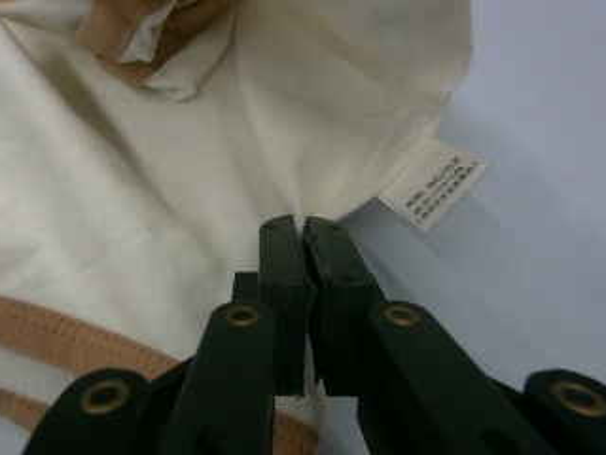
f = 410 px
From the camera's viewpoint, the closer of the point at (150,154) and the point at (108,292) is the point at (108,292).
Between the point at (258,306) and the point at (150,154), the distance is 9.9 cm.
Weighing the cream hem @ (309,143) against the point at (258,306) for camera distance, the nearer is the point at (258,306).
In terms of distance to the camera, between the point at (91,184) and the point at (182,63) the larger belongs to the point at (182,63).
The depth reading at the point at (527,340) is 15.7 cm.
